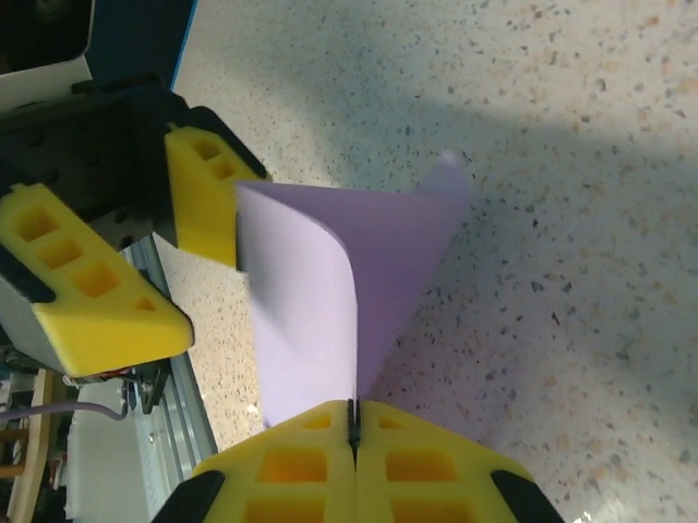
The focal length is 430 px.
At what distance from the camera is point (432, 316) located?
17.1cm

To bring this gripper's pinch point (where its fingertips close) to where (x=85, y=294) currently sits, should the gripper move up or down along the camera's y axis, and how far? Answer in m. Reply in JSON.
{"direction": "up", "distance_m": 0.027}

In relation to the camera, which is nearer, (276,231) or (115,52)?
(276,231)

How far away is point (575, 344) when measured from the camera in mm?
126

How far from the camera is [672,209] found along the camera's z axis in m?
0.111

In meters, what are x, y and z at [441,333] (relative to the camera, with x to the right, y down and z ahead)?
(0.035, 0.026, 0.166)

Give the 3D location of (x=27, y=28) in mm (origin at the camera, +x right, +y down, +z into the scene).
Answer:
(-93, -69, 123)

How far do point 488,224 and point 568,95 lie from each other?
49 millimetres

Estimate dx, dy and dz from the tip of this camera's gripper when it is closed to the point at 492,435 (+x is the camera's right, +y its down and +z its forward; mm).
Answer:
(46, 22, 50)

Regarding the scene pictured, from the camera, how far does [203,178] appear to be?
0.157 meters

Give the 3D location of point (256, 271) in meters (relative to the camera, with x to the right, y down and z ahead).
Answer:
(-0.034, 0.002, 0.155)

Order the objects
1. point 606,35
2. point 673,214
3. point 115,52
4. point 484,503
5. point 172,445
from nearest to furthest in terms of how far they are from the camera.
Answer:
point 484,503 < point 673,214 < point 606,35 < point 172,445 < point 115,52

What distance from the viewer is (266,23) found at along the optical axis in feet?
1.173

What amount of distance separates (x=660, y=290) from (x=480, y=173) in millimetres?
73

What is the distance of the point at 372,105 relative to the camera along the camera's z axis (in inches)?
8.77

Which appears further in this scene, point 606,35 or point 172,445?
point 172,445

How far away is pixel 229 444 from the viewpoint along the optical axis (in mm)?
298

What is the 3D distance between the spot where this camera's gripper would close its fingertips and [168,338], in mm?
64

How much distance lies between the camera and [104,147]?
0.526 ft

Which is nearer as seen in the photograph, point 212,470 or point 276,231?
point 212,470

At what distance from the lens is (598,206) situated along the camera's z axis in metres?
0.126

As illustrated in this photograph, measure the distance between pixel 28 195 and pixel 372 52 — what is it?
0.178 metres

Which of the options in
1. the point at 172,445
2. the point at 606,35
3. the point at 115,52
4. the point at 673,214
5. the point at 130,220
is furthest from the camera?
the point at 115,52

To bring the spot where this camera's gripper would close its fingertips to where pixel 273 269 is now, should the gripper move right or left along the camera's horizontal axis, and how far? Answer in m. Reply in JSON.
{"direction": "left", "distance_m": 0.028}

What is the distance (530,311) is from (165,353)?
115 millimetres

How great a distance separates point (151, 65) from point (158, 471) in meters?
0.571

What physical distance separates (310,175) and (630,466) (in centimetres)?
21.1
